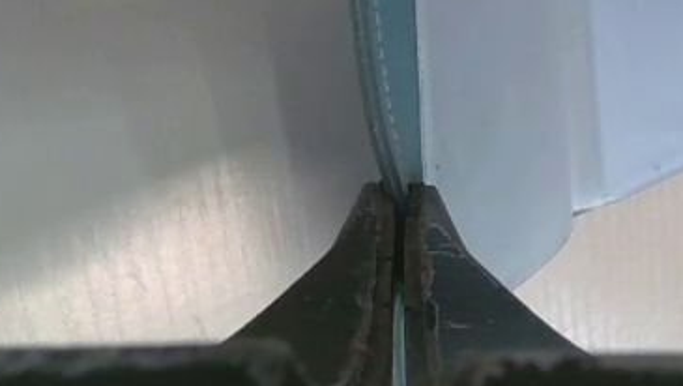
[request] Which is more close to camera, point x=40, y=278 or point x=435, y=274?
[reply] point x=435, y=274
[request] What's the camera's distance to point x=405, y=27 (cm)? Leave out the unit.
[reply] 13.3
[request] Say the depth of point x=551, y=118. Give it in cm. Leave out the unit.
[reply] 18.1
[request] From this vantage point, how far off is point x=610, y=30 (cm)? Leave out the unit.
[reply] 18.9
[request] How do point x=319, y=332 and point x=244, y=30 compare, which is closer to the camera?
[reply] point x=319, y=332
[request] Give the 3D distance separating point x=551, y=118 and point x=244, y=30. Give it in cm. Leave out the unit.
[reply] 7.2
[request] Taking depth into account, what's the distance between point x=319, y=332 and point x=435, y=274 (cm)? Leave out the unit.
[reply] 2.1
